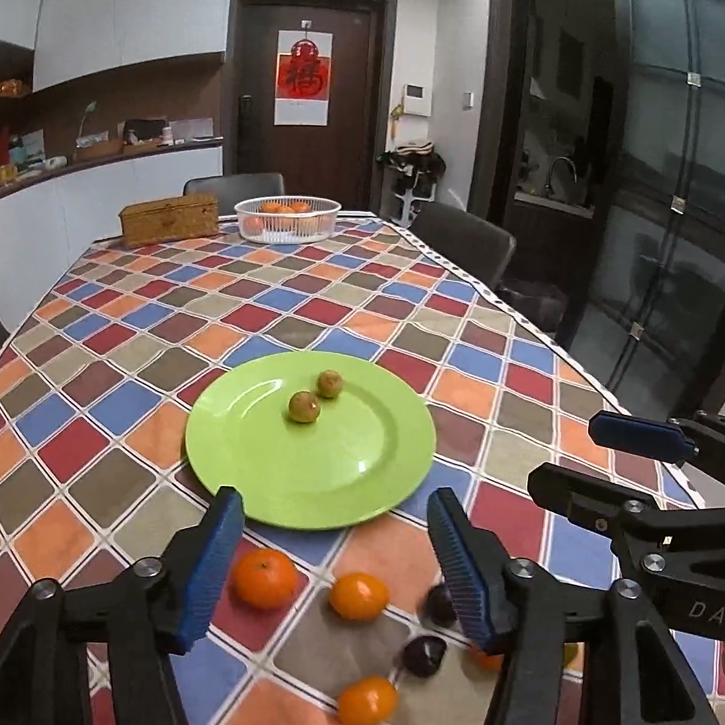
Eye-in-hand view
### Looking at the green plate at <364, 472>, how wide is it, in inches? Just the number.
8.5

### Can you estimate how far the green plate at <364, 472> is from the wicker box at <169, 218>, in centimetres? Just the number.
82.2

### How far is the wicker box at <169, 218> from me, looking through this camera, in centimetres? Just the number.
79.9

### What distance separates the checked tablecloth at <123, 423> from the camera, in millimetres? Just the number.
342

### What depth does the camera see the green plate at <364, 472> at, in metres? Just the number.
0.309

